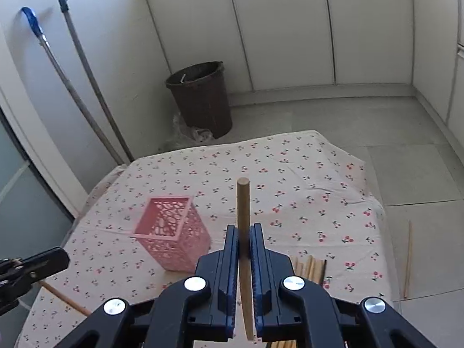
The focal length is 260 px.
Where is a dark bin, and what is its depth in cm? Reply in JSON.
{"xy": [198, 86], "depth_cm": 96.2}
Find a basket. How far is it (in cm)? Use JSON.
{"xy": [168, 227], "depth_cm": 40.2}
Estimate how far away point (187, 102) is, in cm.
101.6
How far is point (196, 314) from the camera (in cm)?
6.6
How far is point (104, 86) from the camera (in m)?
0.790
